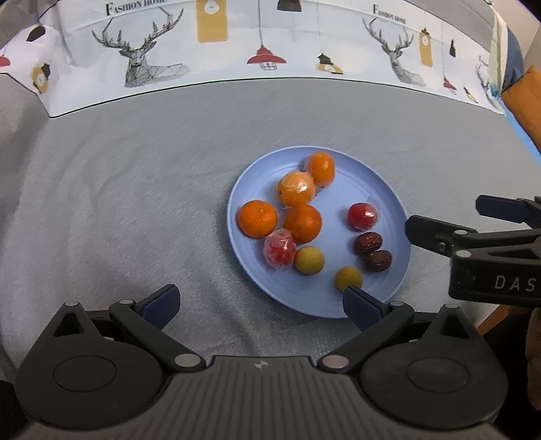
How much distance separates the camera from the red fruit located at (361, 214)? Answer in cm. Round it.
25 cm
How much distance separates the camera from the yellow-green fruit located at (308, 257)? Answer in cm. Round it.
23 cm
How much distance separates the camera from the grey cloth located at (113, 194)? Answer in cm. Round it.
26 cm
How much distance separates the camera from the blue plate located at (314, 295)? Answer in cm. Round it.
22 cm
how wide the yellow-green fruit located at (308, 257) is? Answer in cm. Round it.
3 cm
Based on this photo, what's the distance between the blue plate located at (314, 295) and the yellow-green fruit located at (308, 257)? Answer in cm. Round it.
4 cm
